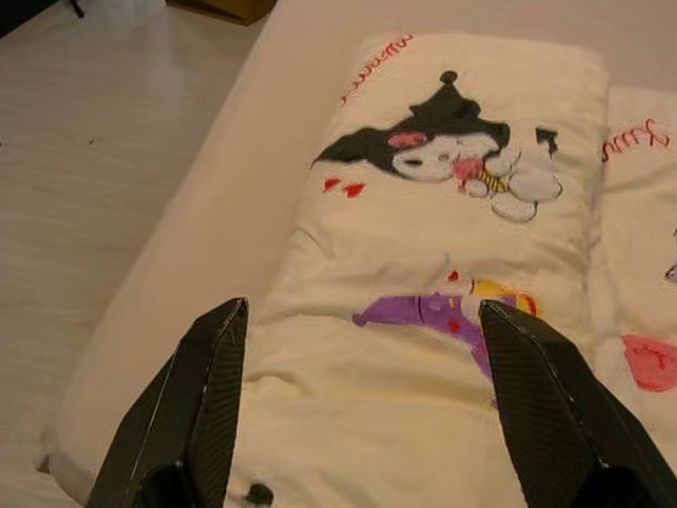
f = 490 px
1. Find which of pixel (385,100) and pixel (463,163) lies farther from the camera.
pixel (385,100)
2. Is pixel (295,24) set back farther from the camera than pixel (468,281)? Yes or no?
yes
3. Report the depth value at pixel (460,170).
0.480 m
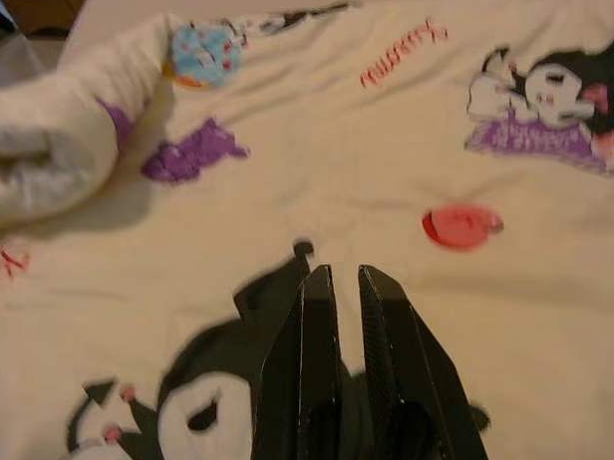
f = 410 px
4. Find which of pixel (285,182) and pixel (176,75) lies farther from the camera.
pixel (176,75)
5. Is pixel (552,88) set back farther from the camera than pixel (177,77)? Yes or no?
no
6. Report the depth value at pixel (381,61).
0.517 m
